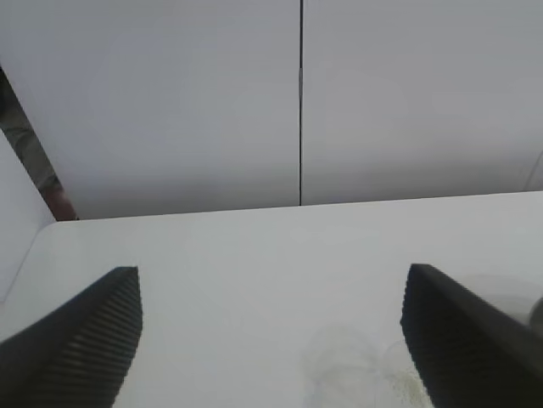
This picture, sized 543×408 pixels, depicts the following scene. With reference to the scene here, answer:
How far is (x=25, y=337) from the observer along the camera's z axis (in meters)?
0.084

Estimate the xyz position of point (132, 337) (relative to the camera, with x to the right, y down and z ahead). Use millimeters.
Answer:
(-38, 38, 116)

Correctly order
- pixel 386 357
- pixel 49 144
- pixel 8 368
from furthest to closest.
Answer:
pixel 49 144 → pixel 386 357 → pixel 8 368

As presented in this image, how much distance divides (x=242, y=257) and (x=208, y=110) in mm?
218

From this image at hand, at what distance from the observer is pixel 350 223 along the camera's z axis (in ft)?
2.223

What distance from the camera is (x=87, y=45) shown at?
1.825 ft

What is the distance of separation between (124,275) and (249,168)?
603 millimetres

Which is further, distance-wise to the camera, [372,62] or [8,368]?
[372,62]

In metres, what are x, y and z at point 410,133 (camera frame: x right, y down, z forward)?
(0.208, -0.093, 0.685)

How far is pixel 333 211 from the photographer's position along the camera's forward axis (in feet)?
2.296

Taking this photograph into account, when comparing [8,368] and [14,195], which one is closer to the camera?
[8,368]

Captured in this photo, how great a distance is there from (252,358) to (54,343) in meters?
0.462

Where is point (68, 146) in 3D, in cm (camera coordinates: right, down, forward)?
(-31.0, -6.8, 65.6)

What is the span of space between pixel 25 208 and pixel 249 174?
1.109 feet

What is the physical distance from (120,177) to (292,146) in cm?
27.8

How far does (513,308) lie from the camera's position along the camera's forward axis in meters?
0.560

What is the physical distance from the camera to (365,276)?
1.968ft

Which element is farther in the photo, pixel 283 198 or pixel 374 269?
pixel 283 198

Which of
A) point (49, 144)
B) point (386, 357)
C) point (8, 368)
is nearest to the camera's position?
point (8, 368)

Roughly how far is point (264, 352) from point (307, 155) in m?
0.314

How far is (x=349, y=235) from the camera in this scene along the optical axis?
25.88 inches

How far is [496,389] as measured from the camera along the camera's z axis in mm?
78

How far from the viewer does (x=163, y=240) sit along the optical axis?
65.3 centimetres
